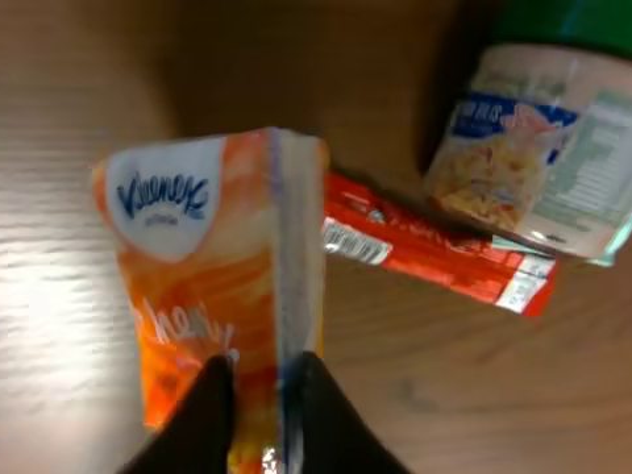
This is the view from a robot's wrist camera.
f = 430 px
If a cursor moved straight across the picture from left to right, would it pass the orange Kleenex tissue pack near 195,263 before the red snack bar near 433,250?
yes
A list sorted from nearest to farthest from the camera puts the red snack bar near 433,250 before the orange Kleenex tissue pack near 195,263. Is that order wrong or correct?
wrong
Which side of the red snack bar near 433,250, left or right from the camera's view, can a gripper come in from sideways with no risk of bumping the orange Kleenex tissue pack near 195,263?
right
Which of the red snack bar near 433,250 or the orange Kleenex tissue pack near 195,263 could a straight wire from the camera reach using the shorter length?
the orange Kleenex tissue pack
